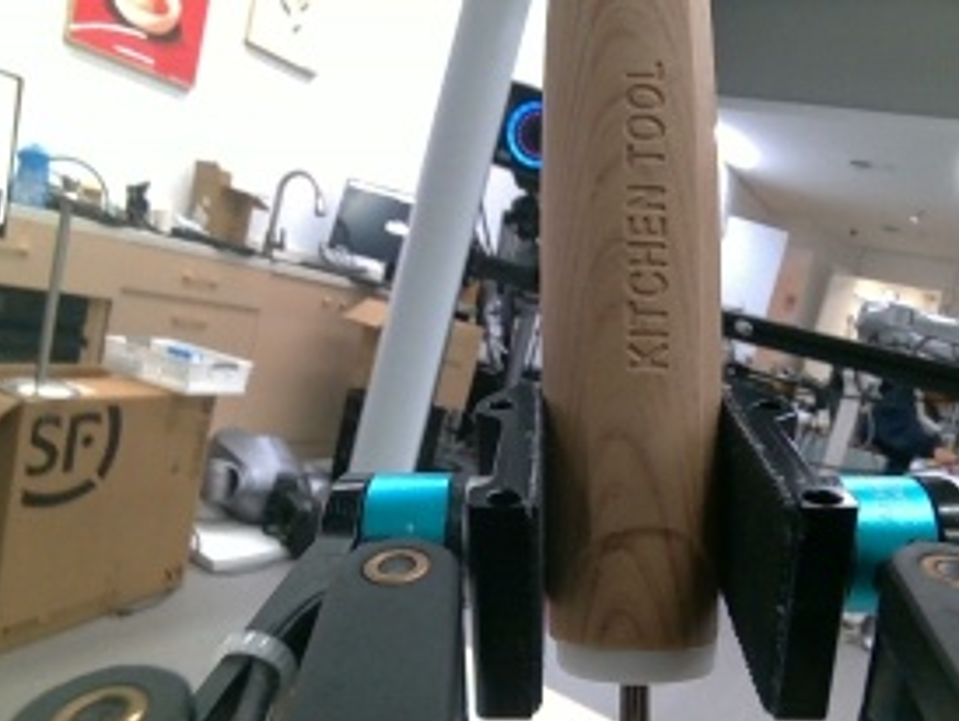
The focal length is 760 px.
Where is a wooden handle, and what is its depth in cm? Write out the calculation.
Position in the image: (631, 225)
Edges: (544, 341), (719, 341)
Span in pixels = 719 - 544 = 175 px
Physical span ≈ 2.0 cm
Distance from the camera = focal length · physical span / span in pixels = 760 · 2.0 / 175 = 8.7 cm
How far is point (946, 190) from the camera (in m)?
4.71
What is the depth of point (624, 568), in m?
0.08
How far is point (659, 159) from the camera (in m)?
0.09
